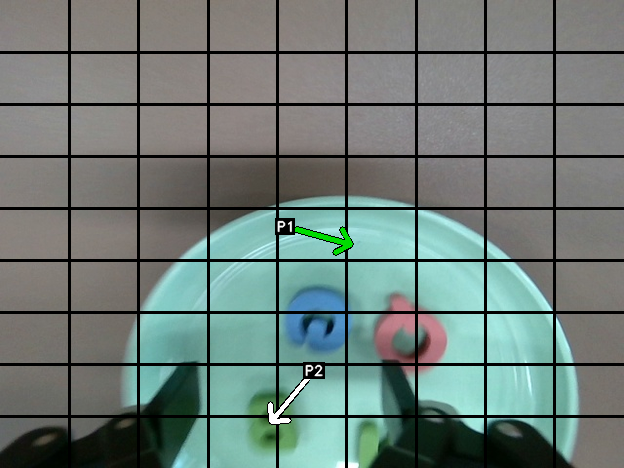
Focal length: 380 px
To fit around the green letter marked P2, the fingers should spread 2.3cm.
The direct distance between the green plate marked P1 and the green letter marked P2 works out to 9.9cm.
